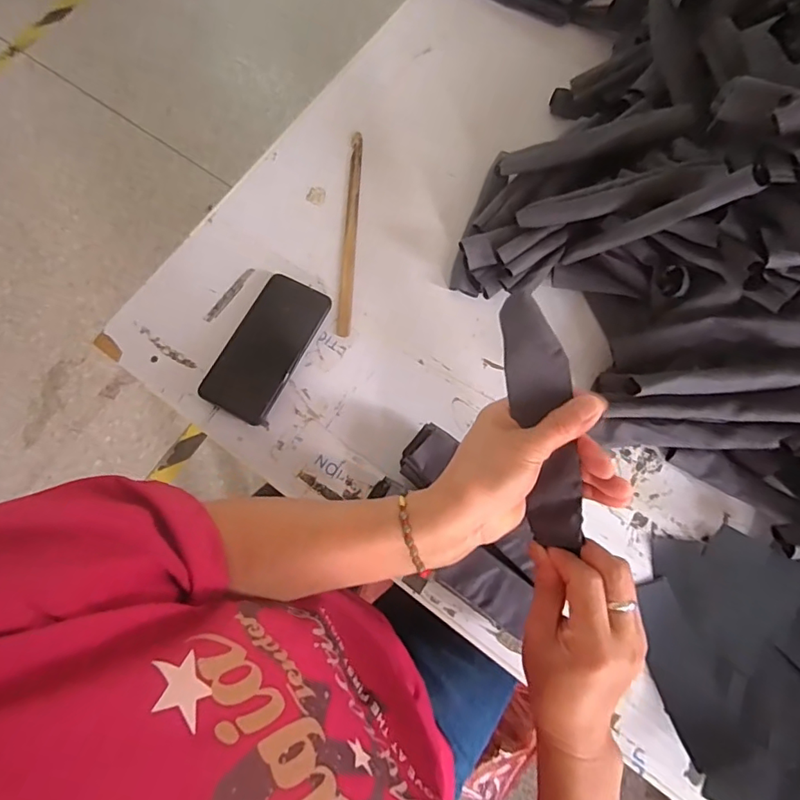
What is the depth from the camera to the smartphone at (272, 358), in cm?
55.5
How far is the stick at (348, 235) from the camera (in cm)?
60.0
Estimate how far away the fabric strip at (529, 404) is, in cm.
35.2
